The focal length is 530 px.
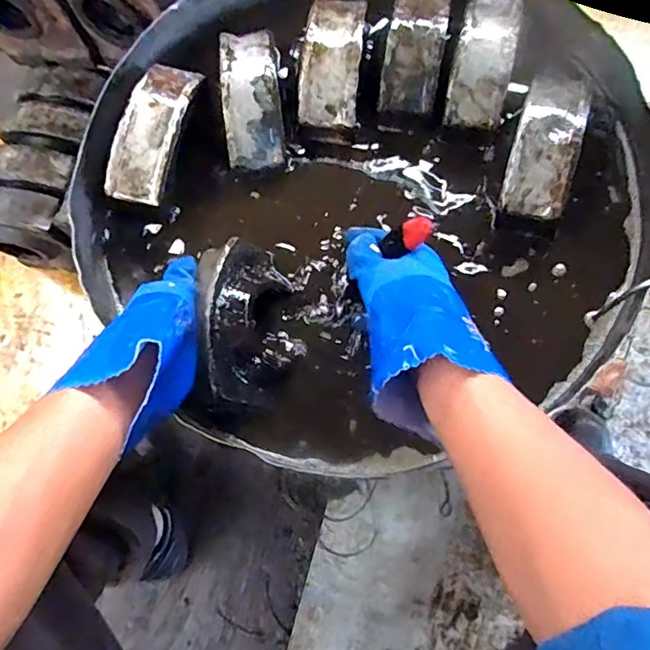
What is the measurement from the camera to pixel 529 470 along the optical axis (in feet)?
0.95

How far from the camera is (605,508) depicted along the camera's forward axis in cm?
26.2

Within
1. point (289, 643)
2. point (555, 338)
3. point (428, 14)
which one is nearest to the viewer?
point (555, 338)

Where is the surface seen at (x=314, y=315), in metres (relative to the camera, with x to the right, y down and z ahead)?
(-0.011, -0.009, 0.533)

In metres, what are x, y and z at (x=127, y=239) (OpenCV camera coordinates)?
(-0.218, -0.094, 0.583)

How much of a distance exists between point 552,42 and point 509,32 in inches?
2.40

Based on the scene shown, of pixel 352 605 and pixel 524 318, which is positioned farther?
pixel 352 605

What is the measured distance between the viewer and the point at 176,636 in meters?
0.77

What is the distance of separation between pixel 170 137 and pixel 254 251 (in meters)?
0.14

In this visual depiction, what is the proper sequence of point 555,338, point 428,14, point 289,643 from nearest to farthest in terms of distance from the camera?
point 555,338 → point 428,14 → point 289,643

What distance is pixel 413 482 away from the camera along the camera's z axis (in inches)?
30.97

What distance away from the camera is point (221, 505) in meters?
0.81

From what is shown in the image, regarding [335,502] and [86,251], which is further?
[335,502]

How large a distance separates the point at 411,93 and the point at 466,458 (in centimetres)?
39.6

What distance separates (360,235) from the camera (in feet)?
1.65

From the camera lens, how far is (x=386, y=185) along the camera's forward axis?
1.830ft

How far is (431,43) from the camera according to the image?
21.56 inches

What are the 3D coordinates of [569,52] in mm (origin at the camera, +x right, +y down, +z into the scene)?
(261, -291, 557)

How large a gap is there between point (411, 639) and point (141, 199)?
2.226 ft

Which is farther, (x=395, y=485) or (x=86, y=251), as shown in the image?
(x=395, y=485)

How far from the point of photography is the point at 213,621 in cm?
77.4

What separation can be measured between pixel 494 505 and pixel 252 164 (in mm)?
411

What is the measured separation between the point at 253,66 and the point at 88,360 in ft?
1.18
